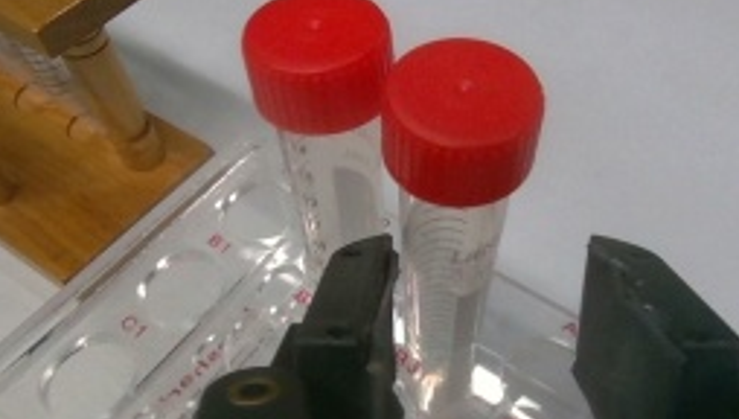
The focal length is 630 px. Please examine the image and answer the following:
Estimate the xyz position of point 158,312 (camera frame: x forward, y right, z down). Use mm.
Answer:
(131, -42, 21)

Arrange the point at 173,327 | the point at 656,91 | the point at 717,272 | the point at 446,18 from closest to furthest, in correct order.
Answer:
the point at 173,327 → the point at 717,272 → the point at 656,91 → the point at 446,18

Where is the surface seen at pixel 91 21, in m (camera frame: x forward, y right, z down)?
(0.174, -0.071, -0.048)

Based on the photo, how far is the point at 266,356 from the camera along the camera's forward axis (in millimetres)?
123

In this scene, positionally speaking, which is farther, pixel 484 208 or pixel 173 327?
pixel 173 327

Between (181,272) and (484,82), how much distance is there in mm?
83

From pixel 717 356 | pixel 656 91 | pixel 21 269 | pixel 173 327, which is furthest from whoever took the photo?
pixel 656 91

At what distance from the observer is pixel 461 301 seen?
0.293 feet

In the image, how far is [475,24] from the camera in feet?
0.961

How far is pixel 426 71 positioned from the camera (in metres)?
0.082

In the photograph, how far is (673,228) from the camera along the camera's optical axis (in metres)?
0.216

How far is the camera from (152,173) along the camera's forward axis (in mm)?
228

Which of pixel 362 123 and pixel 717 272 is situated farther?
pixel 717 272

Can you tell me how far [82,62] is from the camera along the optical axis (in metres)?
0.193

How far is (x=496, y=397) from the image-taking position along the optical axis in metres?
0.181

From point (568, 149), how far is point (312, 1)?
172mm

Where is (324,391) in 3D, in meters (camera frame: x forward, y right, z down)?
(0.072, -0.005, 0.021)

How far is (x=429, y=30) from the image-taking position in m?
0.292

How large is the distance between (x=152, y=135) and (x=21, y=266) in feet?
0.211

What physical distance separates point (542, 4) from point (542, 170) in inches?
4.08

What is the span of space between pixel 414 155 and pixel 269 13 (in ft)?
0.105

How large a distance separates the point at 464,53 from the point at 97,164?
18.3 cm

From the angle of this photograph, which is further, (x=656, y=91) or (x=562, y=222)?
(x=656, y=91)
